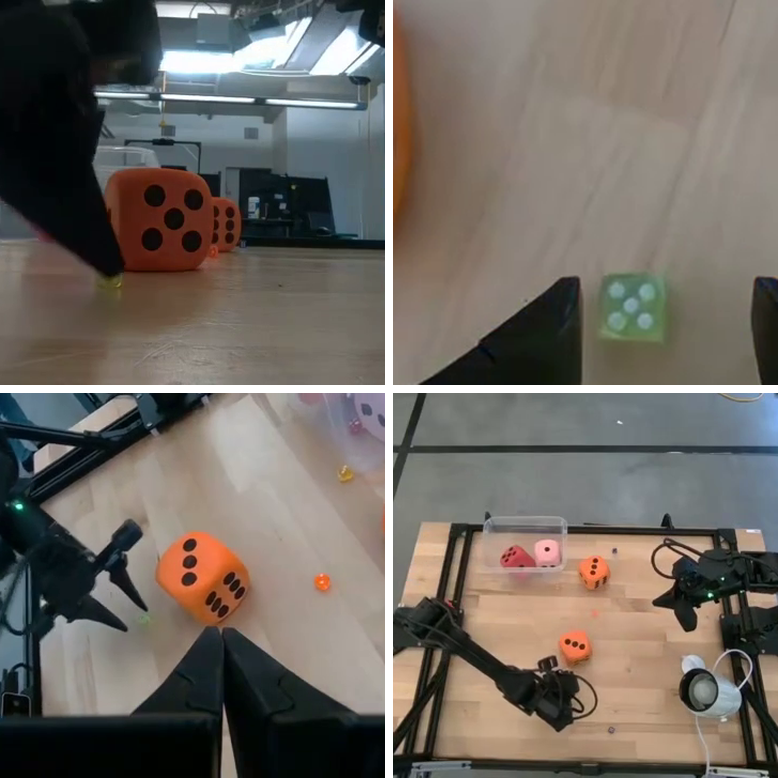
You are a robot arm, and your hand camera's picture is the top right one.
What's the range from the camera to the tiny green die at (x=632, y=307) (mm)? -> 126 mm or so.
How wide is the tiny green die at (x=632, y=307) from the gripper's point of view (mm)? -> It measures about 15 mm.
